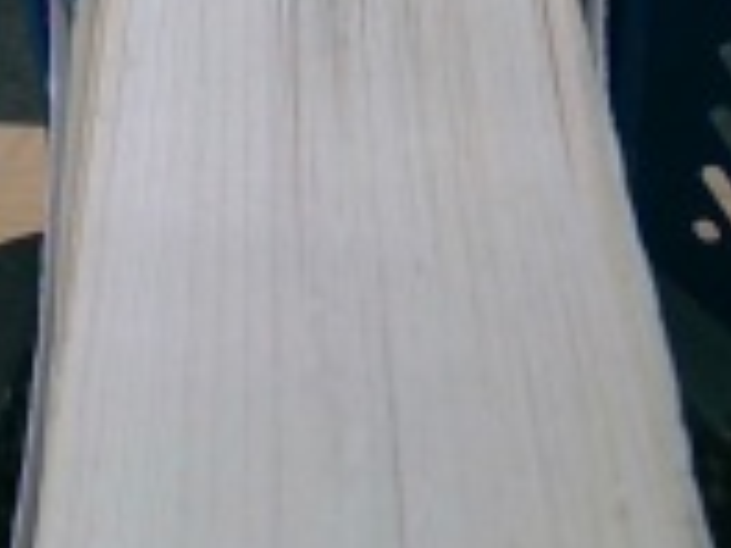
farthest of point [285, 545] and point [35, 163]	point [35, 163]
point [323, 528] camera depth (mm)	70
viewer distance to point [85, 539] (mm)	68
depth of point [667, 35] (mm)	279
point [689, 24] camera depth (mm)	276
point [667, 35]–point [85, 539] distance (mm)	236
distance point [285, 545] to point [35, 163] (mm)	409
